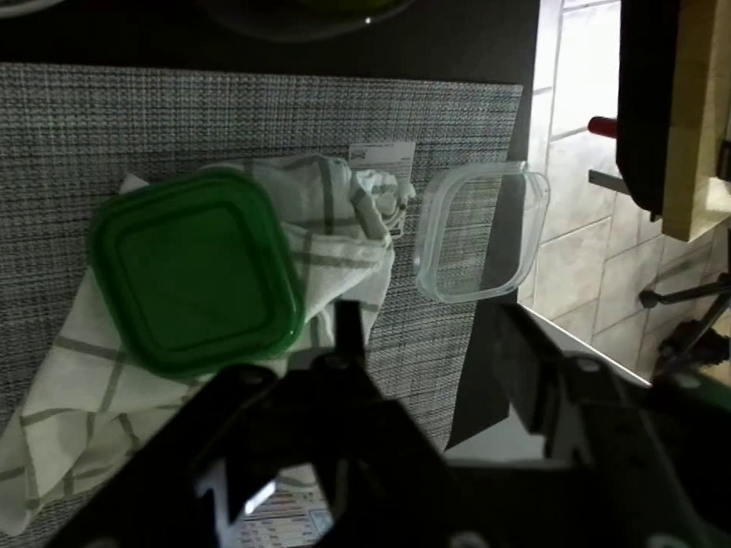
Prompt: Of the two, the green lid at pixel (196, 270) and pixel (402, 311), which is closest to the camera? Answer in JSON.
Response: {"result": "green lid at pixel (196, 270)"}

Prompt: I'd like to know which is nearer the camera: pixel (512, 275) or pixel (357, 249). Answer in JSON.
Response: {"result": "pixel (357, 249)"}

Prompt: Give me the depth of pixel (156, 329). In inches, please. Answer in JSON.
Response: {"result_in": 9.0}

